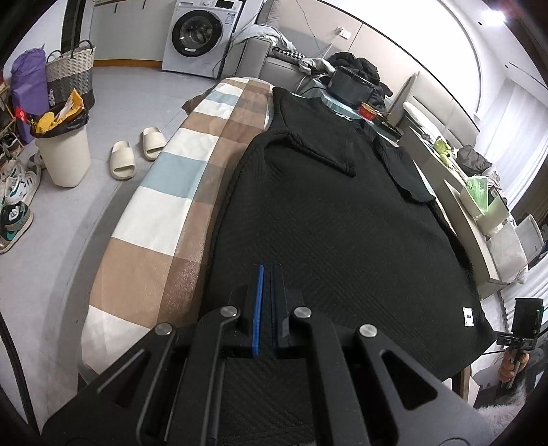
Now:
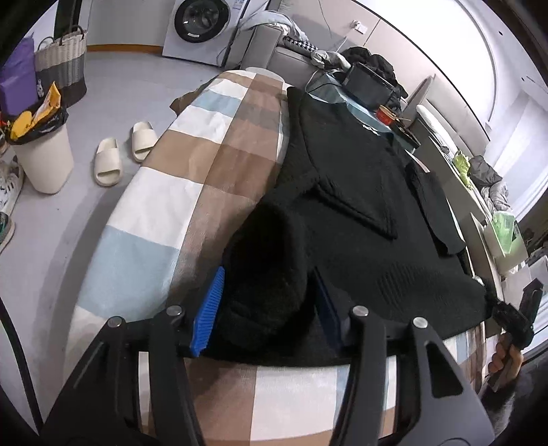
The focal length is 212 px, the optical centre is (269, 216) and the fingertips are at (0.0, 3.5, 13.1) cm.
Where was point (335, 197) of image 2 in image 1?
[303, 146]
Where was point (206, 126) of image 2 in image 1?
[216, 110]
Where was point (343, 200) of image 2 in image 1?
[309, 148]
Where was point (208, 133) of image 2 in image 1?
[218, 114]
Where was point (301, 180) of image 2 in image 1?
[276, 135]
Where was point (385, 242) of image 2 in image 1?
[345, 177]
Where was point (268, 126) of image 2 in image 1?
[258, 111]
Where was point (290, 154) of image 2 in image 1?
[272, 125]
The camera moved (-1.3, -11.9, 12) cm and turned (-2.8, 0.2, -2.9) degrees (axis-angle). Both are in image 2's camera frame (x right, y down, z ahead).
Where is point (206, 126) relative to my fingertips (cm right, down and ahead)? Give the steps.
In image 1: (216, 110)
Lens distortion: too large to triangulate
Depth by eye ≈ 24.7 cm
Right of the camera ≈ -8.2 cm
Down from the camera ≈ -11.6 cm
Offset = (right, down, depth) − fingertips = (-8.2, -11.6, 24.7) − (0.0, 3.5, 13.1) = (-8.2, -15.1, 11.6) cm
Is that point where the fingertips would close? no
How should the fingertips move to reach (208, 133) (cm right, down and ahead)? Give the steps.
In image 1: (218, 114)
Lens distortion: too large to triangulate
Depth by eye ≈ 24.0 cm
Right of the camera ≈ -7.6 cm
Down from the camera ≈ -10.3 cm
Offset = (right, down, depth) − fingertips = (-7.6, -10.3, 24.0) − (0.0, 3.5, 13.1) = (-7.6, -13.8, 10.9) cm
Is that point where the fingertips would close? no
